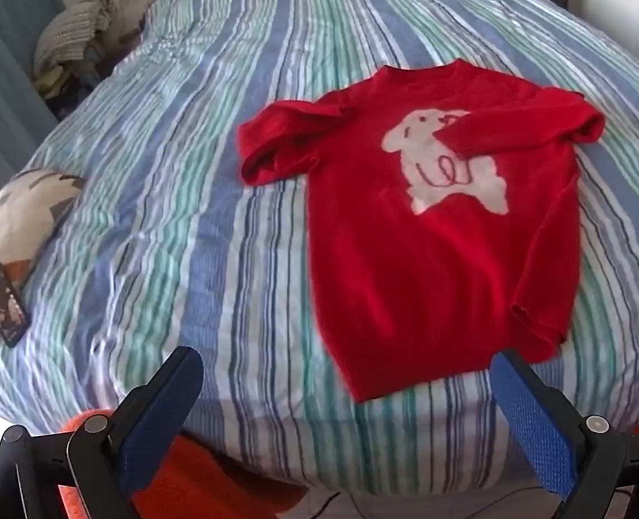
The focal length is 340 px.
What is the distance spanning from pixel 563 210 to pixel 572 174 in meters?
0.070

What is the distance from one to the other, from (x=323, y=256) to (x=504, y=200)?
0.199 m

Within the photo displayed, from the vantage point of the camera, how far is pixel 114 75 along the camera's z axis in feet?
3.558

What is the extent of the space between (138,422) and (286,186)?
14.50 inches

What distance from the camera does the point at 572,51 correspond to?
0.471m

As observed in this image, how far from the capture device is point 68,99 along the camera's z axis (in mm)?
1457

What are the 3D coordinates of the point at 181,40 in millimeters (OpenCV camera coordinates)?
(-555, -842, 1061)

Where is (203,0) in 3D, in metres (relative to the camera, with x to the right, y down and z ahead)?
(-0.545, -1.140, 1.146)

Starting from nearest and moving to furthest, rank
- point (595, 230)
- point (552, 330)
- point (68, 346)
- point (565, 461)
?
point (565, 461), point (552, 330), point (595, 230), point (68, 346)

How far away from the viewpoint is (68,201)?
53.6 centimetres

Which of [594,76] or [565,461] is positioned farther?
[594,76]

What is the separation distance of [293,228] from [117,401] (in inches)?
11.11

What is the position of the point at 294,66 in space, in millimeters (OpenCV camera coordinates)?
(-57, -393, 622)

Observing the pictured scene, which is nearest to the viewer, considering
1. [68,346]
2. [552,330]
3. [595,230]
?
[552,330]

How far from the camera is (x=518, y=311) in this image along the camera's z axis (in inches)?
10.01

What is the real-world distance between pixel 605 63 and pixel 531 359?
0.659 m

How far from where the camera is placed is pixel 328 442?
0.273m

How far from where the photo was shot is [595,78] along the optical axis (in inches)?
16.20

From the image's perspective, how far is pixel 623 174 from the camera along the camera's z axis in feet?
1.005

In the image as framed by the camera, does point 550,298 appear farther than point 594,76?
No

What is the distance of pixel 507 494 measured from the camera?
1.577 feet

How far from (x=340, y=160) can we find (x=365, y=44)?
0.400 metres

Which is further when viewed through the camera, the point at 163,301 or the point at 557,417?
the point at 163,301
